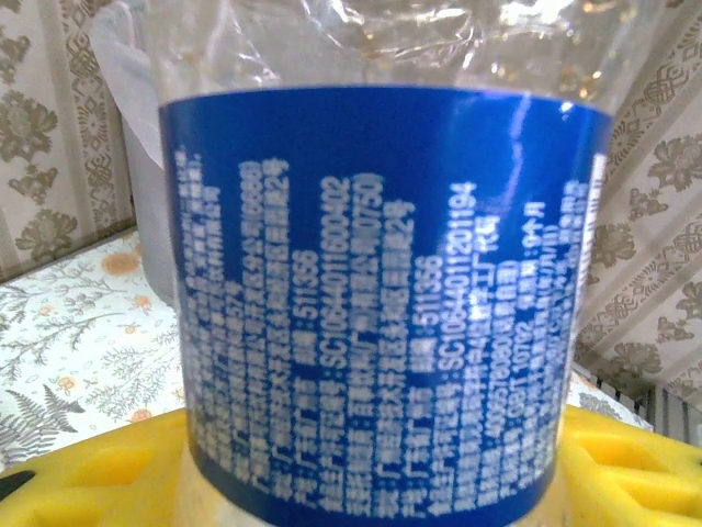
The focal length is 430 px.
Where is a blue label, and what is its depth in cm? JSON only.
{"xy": [378, 240], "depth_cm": 4.7}
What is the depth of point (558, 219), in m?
0.052
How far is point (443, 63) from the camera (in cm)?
5.2
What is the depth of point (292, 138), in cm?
4.7
